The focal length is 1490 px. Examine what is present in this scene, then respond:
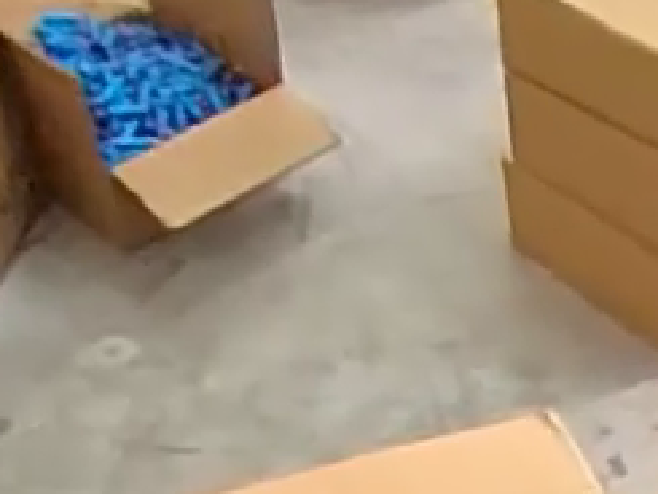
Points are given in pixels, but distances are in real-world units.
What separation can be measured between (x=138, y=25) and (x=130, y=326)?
0.472 metres

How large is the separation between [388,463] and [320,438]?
1.219ft

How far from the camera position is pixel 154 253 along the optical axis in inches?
77.07

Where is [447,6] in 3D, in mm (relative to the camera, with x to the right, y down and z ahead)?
(179, -365, 2246)

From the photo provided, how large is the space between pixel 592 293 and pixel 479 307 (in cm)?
13.1

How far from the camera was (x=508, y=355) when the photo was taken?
5.421 ft

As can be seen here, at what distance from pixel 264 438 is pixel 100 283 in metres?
0.440

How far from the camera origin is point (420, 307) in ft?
5.671

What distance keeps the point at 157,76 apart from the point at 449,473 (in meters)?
0.923

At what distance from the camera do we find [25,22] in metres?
2.111

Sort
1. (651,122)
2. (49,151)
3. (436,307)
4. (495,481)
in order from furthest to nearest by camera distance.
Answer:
(49,151), (436,307), (651,122), (495,481)

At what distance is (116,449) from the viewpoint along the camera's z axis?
1.629 meters

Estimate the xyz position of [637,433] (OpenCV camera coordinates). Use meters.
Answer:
(0.323, 0.196, 1.540)

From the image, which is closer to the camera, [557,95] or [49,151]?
[557,95]

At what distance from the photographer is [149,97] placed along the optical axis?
6.402 feet

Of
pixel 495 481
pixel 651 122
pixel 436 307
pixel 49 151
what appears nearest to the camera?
pixel 495 481

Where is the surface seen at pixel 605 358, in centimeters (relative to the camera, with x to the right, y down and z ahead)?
(30.2, 12.2, 161.2)

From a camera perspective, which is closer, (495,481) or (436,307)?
(495,481)

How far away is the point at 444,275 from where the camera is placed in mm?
1768

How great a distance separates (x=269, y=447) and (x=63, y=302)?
0.439m

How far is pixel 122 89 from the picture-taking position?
6.393ft

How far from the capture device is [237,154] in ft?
5.693
